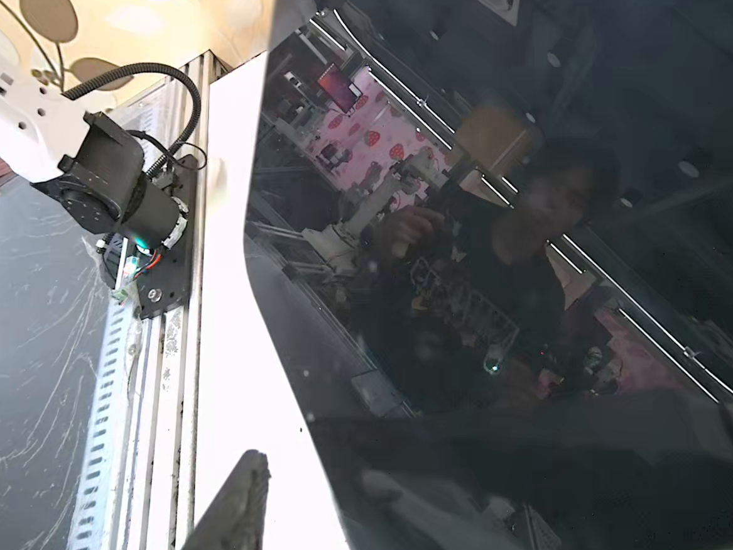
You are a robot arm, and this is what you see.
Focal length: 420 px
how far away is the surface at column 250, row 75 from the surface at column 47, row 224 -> roughly 14.8 inches
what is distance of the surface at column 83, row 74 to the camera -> The surface at column 83, row 74 sits about 24.5 inches away.
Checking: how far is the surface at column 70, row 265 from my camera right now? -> That's 21.3 inches.
